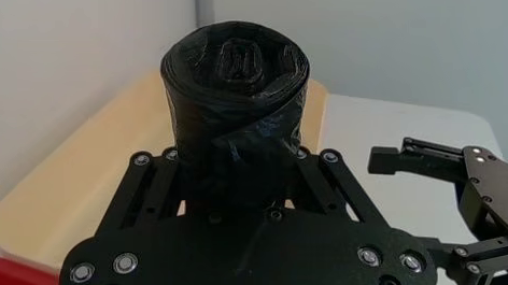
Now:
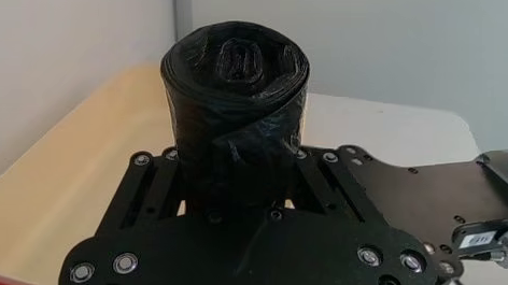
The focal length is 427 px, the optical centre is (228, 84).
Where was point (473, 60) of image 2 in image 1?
[496, 61]
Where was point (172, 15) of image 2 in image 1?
[195, 18]
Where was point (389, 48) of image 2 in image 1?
[410, 50]
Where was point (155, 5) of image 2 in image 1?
[178, 9]
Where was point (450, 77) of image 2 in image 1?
[473, 78]
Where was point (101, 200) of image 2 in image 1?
hidden
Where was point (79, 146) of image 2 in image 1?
[106, 144]
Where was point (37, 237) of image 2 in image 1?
[67, 229]
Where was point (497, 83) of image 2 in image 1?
out of view
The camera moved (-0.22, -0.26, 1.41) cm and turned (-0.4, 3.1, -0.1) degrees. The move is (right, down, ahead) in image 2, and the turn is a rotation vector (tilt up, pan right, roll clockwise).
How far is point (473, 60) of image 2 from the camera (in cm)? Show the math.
Match in image 1: (496, 61)
Lens distortion: small
Corrected for the turn = (496, 61) rotated by (0.4, -3.1, 0.1) degrees = (465, 59)
Shift in x = 465 - 473 = -8 px, too small to triangulate
Depth ~ 68.9 cm
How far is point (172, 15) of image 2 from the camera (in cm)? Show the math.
Match in image 1: (195, 18)
Lens distortion: small
Corrected for the turn = (195, 18) rotated by (0.4, -3.1, 0.1) degrees = (172, 14)
Shift in y = 14 - 15 = -1 px, too small to triangulate
Depth ~ 80.3 cm
